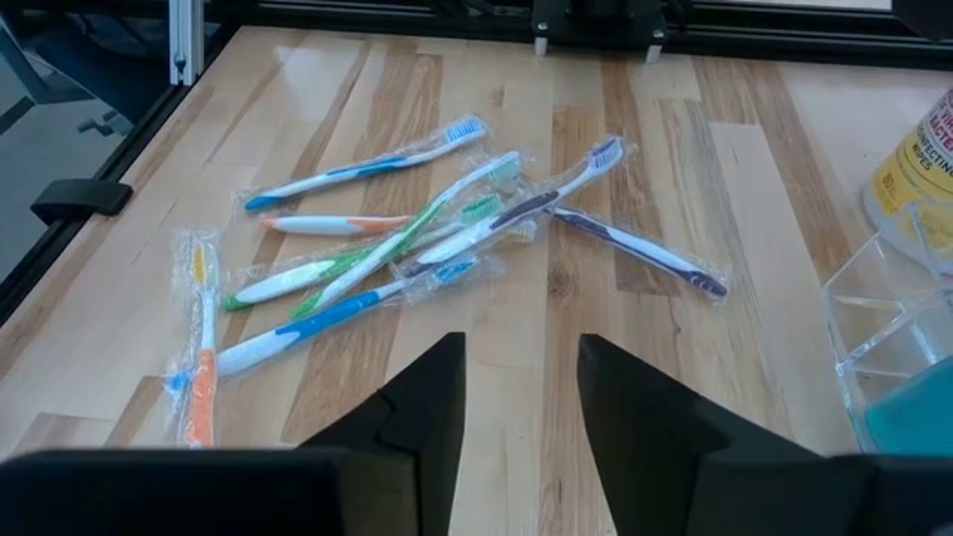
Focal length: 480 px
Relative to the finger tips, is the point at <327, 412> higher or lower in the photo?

lower

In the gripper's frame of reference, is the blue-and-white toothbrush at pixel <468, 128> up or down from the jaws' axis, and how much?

26 millimetres up

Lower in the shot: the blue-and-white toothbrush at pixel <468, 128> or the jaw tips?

the jaw tips

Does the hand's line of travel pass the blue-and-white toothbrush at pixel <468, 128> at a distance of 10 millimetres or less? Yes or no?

no

